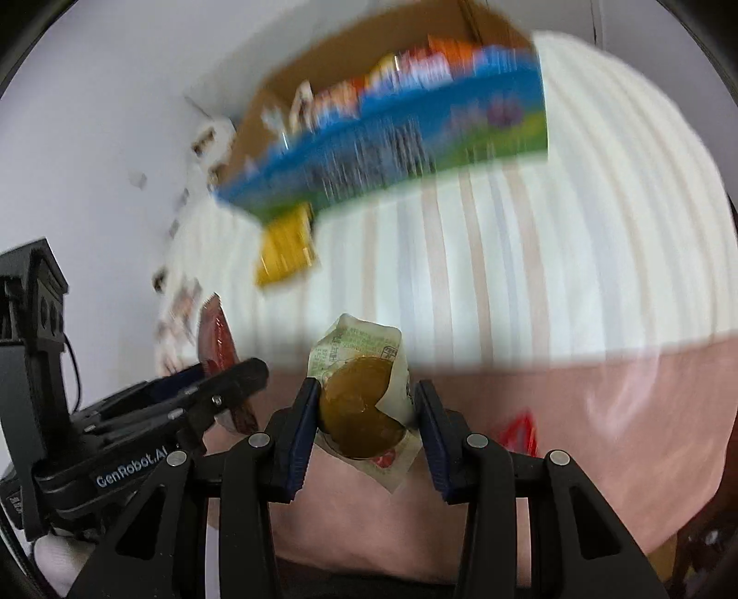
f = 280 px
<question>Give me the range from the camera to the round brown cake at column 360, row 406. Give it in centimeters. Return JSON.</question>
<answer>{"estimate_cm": 9.6}</answer>
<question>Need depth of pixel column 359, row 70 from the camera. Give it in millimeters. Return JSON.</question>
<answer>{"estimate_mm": 328}</answer>
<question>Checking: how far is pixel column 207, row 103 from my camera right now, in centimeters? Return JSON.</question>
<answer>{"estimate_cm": 109.1}</answer>
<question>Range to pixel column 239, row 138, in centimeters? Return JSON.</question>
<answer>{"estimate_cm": 31.1}</answer>
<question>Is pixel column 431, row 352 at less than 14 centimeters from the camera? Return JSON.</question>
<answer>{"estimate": false}</answer>
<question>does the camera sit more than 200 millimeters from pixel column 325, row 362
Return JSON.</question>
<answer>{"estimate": false}</answer>
